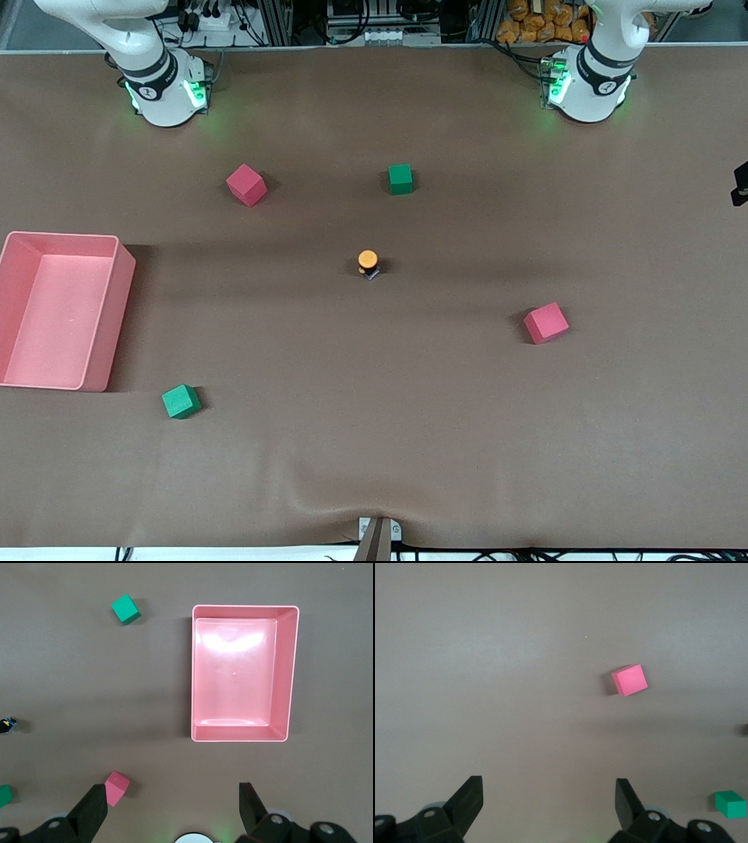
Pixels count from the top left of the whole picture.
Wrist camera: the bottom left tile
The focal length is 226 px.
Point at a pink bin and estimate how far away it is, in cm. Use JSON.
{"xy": [291, 674], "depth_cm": 53.3}
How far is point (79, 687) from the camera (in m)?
0.632
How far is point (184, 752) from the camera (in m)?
0.671
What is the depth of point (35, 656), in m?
0.615
